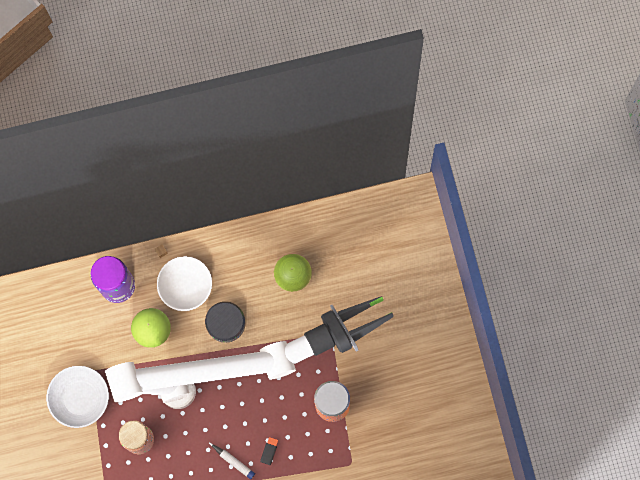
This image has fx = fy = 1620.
The true width of the can near [225, 322] is 0.09 m.
In this image, the depth of the marker is roughly 3.41 m.
The Euclidean distance from the plug near [269, 451] to the jar near [136, 437] measures 0.29 m.
